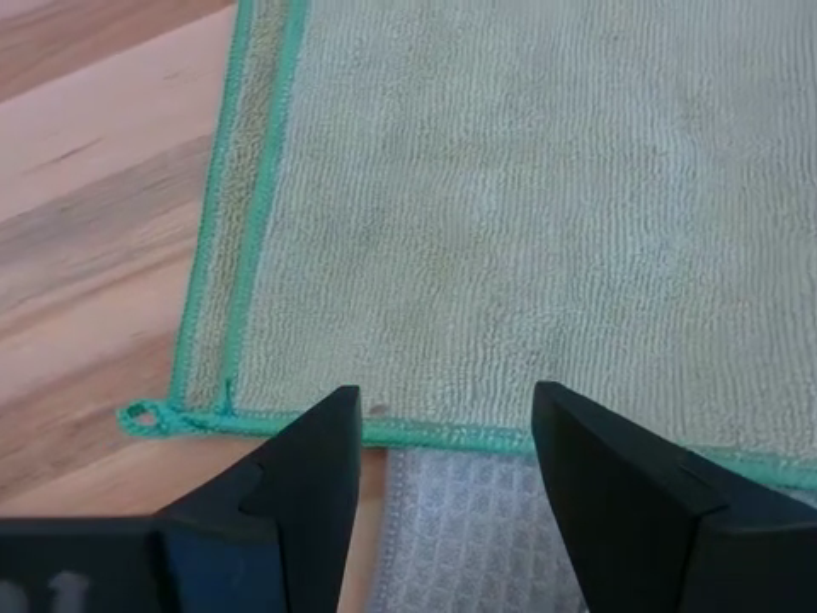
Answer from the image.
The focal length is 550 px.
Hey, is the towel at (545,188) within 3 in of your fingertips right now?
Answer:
no
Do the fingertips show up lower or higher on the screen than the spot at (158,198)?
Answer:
lower
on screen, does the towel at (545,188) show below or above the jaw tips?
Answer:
above
